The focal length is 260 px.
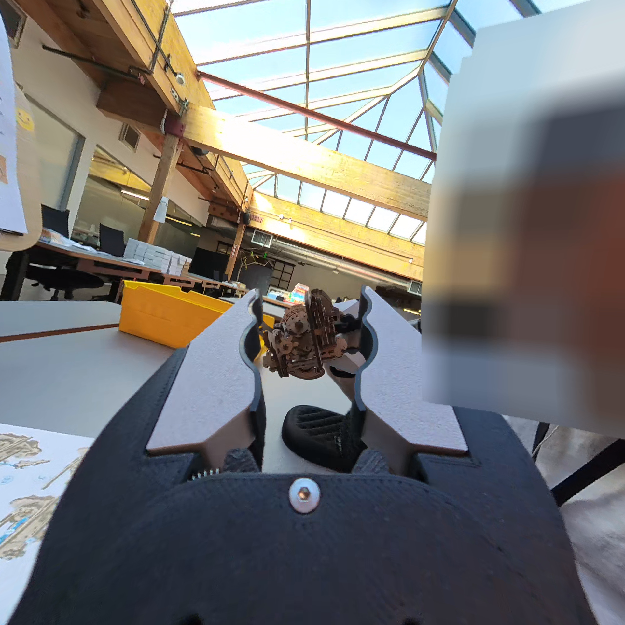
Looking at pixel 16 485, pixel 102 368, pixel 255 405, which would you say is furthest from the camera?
pixel 102 368

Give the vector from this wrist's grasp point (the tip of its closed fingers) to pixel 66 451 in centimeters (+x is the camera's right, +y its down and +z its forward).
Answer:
(-19.7, 12.7, 5.8)

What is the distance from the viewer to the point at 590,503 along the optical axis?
235 mm

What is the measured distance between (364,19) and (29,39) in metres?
4.644

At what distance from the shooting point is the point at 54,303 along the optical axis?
573mm

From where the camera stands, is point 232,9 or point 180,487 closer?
point 180,487

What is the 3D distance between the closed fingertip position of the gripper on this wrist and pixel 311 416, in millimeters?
280

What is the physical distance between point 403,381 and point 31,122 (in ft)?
1.905

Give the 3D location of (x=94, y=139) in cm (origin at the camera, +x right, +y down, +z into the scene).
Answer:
(-359.7, -285.7, 432.2)

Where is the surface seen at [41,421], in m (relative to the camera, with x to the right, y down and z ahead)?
(-0.242, 0.097, 0.234)

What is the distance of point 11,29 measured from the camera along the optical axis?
297.3 centimetres

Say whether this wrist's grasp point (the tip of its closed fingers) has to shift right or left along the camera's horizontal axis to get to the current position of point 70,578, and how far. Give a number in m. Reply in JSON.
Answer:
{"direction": "left", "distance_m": 0.040}

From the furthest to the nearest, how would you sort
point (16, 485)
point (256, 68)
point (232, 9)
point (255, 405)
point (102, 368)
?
point (256, 68), point (232, 9), point (102, 368), point (16, 485), point (255, 405)

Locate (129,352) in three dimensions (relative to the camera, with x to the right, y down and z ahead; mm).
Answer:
(-310, 67, 443)

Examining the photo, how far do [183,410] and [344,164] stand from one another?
5.029 metres

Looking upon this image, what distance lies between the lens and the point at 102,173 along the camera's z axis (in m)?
4.737

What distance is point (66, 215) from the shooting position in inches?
101.35

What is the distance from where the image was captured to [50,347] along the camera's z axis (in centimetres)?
37.2

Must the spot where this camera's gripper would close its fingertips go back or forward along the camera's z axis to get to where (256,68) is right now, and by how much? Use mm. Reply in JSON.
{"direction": "forward", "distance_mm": 4546}

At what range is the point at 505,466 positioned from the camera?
0.058 metres

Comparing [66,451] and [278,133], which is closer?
[66,451]

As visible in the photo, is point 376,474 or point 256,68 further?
point 256,68

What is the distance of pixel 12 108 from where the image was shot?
33.4cm

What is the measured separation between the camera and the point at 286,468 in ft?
0.905

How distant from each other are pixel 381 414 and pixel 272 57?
6.367 metres

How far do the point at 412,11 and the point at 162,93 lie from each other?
4.204 m

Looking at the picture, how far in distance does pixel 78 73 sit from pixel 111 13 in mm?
1744
